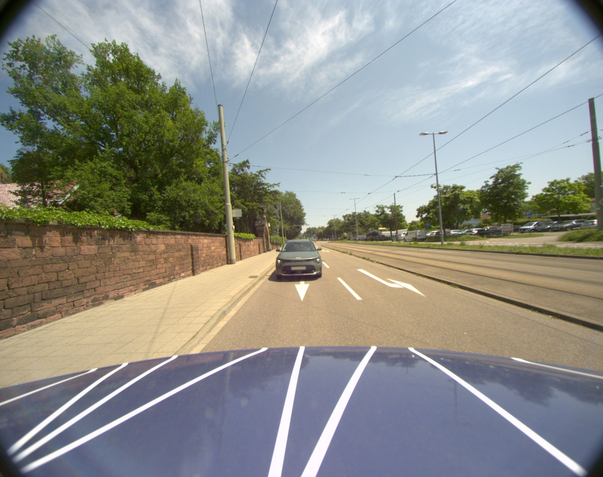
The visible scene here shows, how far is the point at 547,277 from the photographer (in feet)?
21.8

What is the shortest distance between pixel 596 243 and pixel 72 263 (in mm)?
27615

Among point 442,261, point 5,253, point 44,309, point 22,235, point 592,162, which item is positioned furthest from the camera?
point 592,162

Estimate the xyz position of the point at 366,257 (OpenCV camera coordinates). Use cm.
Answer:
(480, 128, 1598)

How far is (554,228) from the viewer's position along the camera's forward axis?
34407mm

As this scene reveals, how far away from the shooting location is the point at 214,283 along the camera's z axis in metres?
8.25

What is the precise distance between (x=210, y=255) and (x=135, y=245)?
202 inches

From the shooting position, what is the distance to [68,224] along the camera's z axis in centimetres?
473

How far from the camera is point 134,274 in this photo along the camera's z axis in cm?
636

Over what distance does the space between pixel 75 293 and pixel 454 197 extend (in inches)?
1481

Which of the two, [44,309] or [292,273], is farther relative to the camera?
[292,273]

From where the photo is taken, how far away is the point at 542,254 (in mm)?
10018

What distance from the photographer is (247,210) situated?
2640 cm

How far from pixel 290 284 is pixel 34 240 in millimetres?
6270

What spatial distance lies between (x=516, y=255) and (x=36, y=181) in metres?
33.4

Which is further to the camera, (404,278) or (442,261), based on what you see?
(442,261)

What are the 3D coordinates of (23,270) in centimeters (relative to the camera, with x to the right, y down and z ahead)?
(-508, 55, 385)

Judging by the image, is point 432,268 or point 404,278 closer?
point 404,278

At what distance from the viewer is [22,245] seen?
3.86 m

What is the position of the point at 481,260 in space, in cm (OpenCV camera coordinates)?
(912, 102, 1081)

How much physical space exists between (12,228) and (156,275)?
3853 mm

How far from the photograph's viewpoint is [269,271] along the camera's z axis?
10.7 meters

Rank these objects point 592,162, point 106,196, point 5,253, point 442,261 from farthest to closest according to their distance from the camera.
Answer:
1. point 592,162
2. point 106,196
3. point 442,261
4. point 5,253
